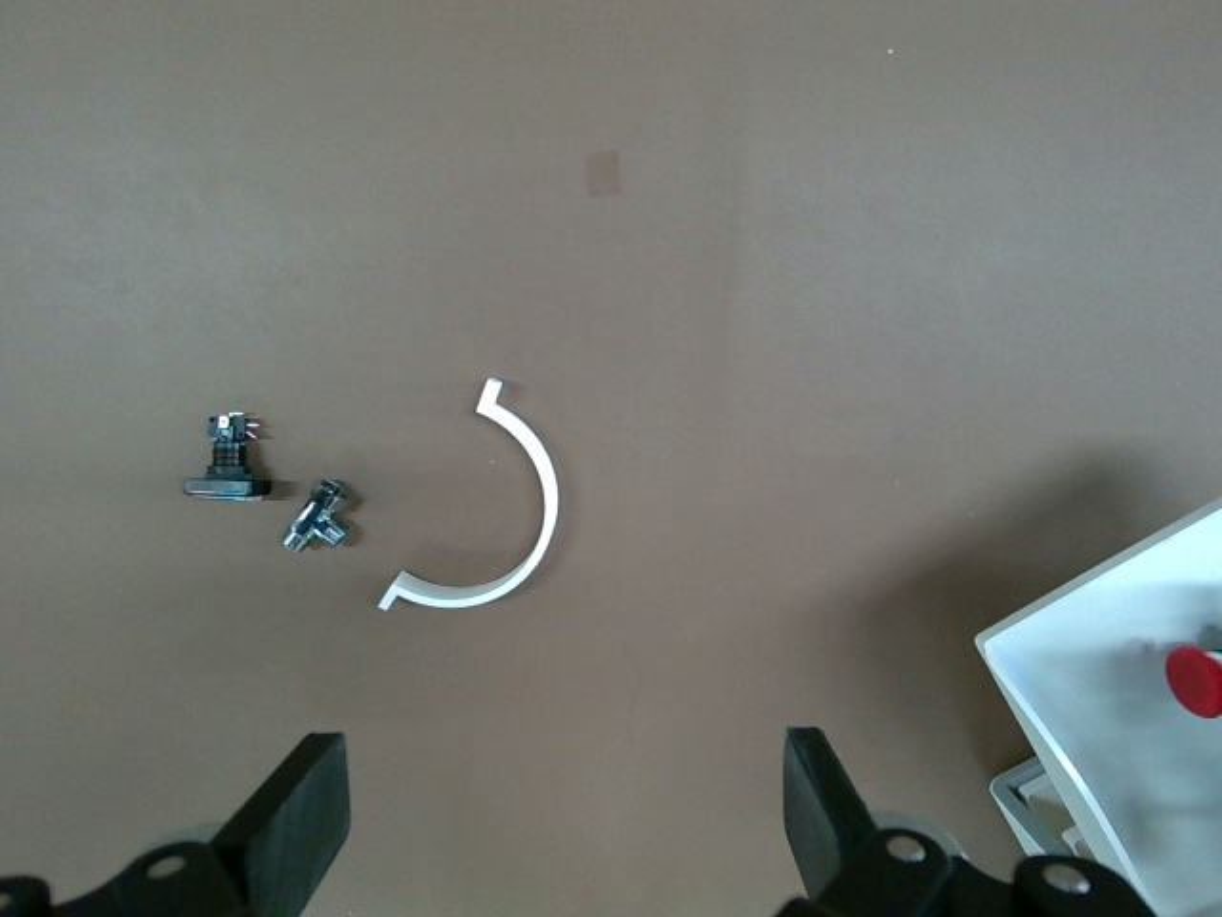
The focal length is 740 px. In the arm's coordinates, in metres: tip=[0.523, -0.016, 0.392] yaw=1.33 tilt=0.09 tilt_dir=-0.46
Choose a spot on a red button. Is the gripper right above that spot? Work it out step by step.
Red button: pixel (1194, 673)
Spot straight below the gripper: (613, 454)
Offset right in the picture ≈ 0.326 m
Offset up in the picture ≈ -0.104 m
Picture right, in the arm's axes = (cos(yaw), sin(yaw)) = (cos(1.33), sin(1.33)) = (0.238, 0.971)
Picture up, in the arm's axes = (-sin(yaw), cos(yaw)) = (-0.971, 0.238)
Move = offset right × picture right + offset up × picture up = 0.326 × (0.238, 0.971) + (-0.104) × (-0.971, 0.238) = (0.179, 0.292) m
New position = tip + move = (0.523, -0.016) + (0.179, 0.292) = (0.702, 0.276) m
Distance to move = √(0.179² + 0.292²) = 0.342 m
Lined up (within 0.02 m)? 0.342 ≥ 0.02, so no
